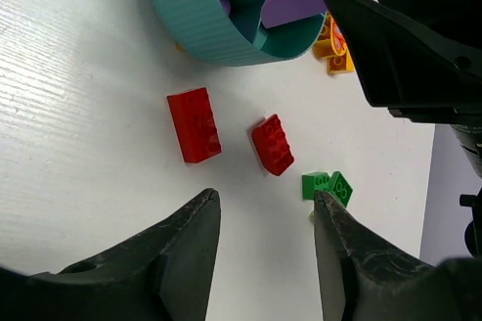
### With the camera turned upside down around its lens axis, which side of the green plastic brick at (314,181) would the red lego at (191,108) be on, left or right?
right

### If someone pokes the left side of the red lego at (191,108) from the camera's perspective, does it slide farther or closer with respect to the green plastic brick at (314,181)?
closer

